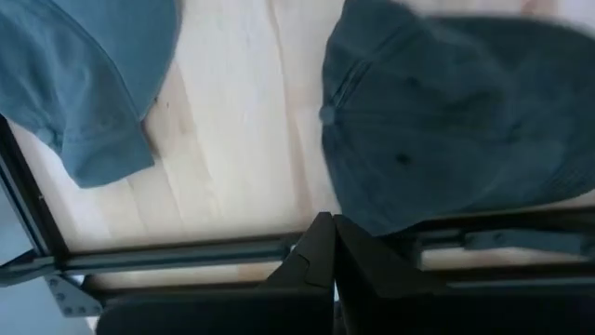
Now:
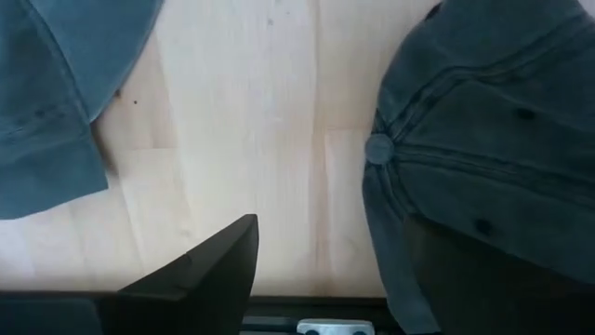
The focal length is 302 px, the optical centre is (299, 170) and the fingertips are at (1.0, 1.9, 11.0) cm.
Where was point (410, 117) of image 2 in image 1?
[344, 92]
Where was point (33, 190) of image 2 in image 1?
[109, 167]
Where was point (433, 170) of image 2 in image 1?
[365, 125]
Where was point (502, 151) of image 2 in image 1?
[405, 106]
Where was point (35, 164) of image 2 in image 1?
[110, 150]
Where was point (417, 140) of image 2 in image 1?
[352, 107]
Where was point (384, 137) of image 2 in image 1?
[330, 106]
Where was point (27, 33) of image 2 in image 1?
[102, 67]
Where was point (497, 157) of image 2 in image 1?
[404, 111]
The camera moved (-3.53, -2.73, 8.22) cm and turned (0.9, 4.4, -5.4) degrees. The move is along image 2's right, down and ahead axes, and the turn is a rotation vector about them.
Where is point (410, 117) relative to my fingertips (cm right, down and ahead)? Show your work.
Same point in image 1: (344, 92)
Lens distortion: small
With the camera's turn undone = (344, 92) rotated by (-0.9, -4.4, 5.4) degrees = (327, 101)
Disparity in x = 327 - 410 = -83 px
Pixels from centre = 327 - 299 = 28 px
Depth = (focal length · move right - pixels from centre · move ahead) / disparity = (302 · (-3.53) - 28 · 8.22) / (-83) = (-1066.06 - 230.16) / (-83) = -1296.22 / (-83) = 15.6 cm
Right of the camera = (x - centre x) · depth / focal length = (410 - 299) · 15.6 / 302 = 5.7 cm
Down from the camera = (y - centre y) · depth / focal length = (117 - 170) · 15.6 / 302 = -2.7 cm
From the fingertips = (right, down, depth) - fingertips = (5.7, -2.7, 15.6) - (1.0, 1.9, 11.0) = (4.7, -4.6, 4.6) cm
If I closed now, would that point be between the fingertips? no
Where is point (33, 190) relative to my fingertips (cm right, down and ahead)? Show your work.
Same point in image 1: (109, 167)
Lens distortion: small
With the camera's turn undone = (109, 167) rotated by (-0.9, -4.4, 5.4) degrees = (76, 152)
Disparity in x = 76 - 33 = 43 px
Pixels from centre = 76 - 299 = -223 px
Depth = (focal length · move right - pixels from centre · move ahead) / disparity = (302 · (-3.53) - (-223) · 8.22) / 43 = (-1066.06 - (-1833.06)) / 43 = 767 / 43 = 17.8 cm
Right of the camera ≈ -15.9 cm
Down from the camera ≈ 1.2 cm
From the fingertips = (right, down, depth) - fingertips = (-15.9, 1.2, 17.8) - (1.0, 1.9, 11.0) = (-16.9, -0.7, 6.8) cm
If I closed now, would that point be between the fingertips? no
